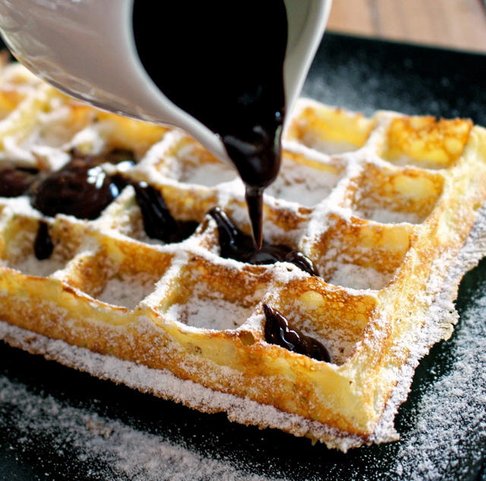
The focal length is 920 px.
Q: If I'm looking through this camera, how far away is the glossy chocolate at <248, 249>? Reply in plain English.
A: It's about 24 cm away.
